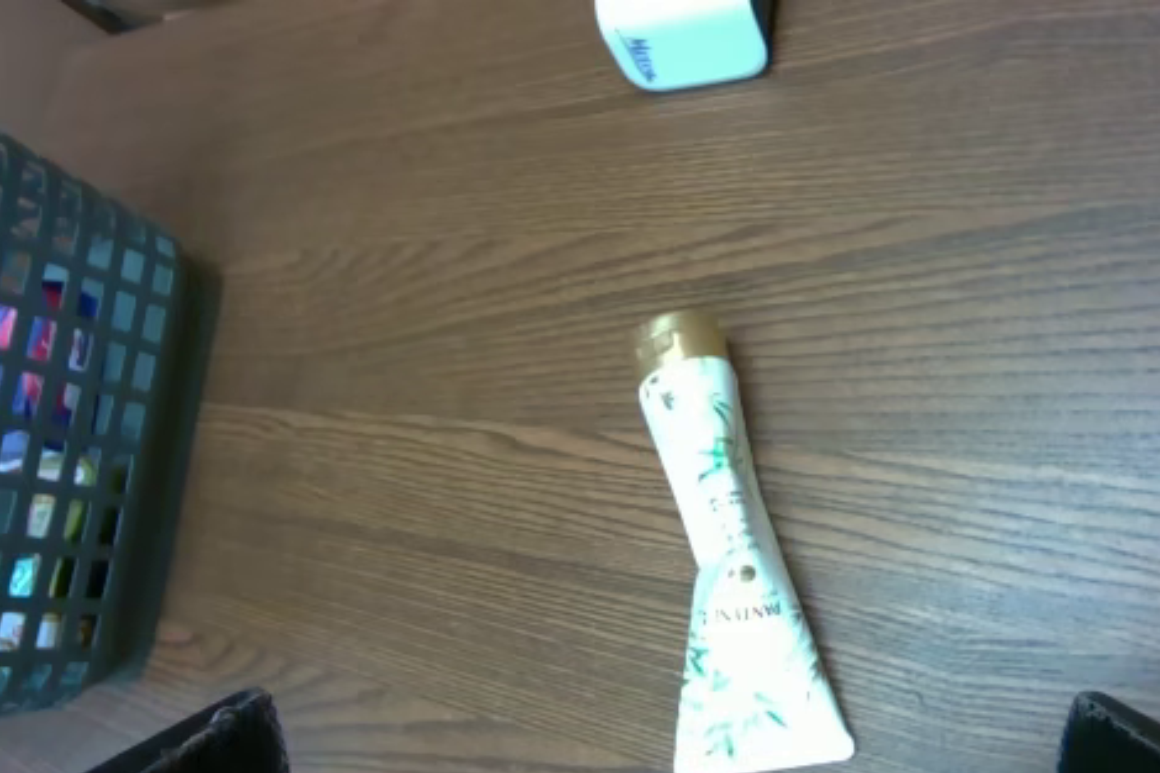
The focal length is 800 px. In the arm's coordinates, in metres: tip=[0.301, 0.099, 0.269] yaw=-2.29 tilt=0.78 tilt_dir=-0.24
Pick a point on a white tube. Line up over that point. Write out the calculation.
White tube: pixel (758, 707)
Where the gripper would land: (941, 669)
Offset right in the image ≈ -0.073 m
Offset up in the image ≈ -0.016 m
Image right, in the arm's axes = (cos(yaw), sin(yaw)) = (cos(-2.29), sin(-2.29)) = (-0.659, -0.752)
Image up, in the arm's axes = (-sin(yaw), cos(yaw)) = (0.752, -0.659)
Move = offset right · image right + offset up · image up = -0.073 · (-0.659, -0.752) + (-0.016) · (0.752, -0.659) = (0.036, 0.065) m
Goal = tip + move = (0.301, 0.099) + (0.036, 0.065) = (0.337, 0.164) m
Length of the move = √(0.036² + 0.065²) = 0.074 m
Lined up already (within 0.02 m)? 0.074 ≥ 0.02, so no
